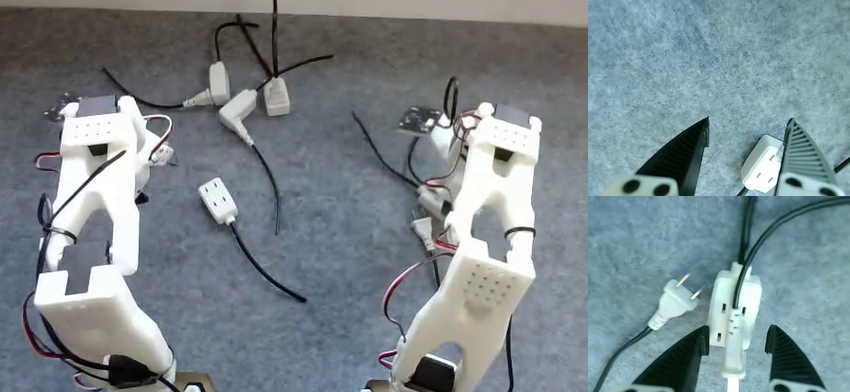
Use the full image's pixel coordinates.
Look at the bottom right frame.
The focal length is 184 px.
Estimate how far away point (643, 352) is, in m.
0.17
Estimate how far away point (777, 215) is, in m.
0.11
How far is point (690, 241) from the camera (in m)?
0.12
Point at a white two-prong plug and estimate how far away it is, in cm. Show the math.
Pixel: (676, 300)
Edges: (664, 287), (680, 316)
Size in pixels = √((680 − 664)² + (316 − 287)²) = 33 px
True size ≈ 2.4 cm
Distance = focal length × true size / size in pixels = 184 × 2.4 / 33 = 13.4 cm
